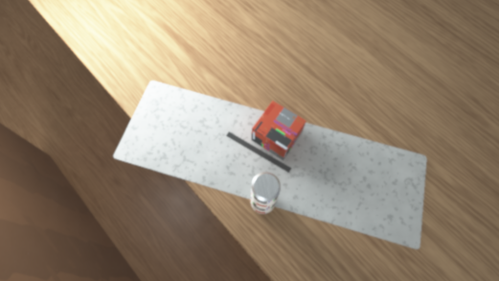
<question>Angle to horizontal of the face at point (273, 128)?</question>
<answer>0 deg</answer>
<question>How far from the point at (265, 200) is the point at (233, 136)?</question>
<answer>22 centimeters</answer>
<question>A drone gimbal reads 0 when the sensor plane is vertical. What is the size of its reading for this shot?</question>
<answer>69 deg</answer>
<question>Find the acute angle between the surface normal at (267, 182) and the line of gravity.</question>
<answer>0 deg</answer>
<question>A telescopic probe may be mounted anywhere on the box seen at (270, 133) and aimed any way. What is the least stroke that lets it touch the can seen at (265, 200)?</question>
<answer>7 centimeters</answer>
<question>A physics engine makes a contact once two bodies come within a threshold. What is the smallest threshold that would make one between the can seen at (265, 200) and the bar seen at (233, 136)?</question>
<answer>6 centimeters</answer>
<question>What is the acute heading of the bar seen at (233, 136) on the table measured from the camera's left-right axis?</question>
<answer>32 deg</answer>
